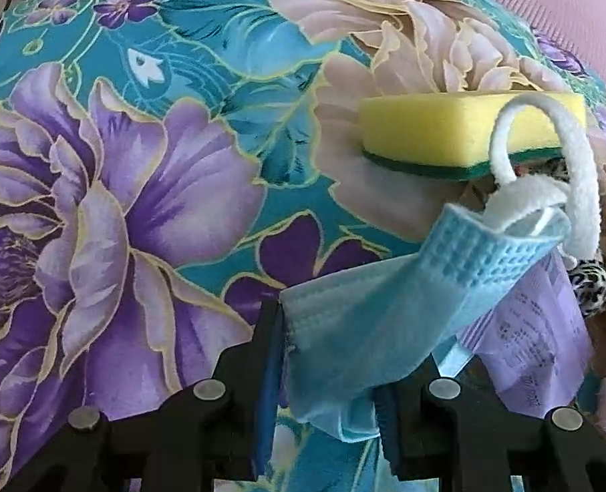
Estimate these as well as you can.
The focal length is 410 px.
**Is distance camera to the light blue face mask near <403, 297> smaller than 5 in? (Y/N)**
Y

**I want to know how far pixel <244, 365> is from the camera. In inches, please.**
4 in

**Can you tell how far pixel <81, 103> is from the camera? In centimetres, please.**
17 cm

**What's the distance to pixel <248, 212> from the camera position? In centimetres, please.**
17 cm

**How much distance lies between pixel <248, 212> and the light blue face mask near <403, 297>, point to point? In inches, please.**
4 in

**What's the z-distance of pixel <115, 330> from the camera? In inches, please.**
5 in

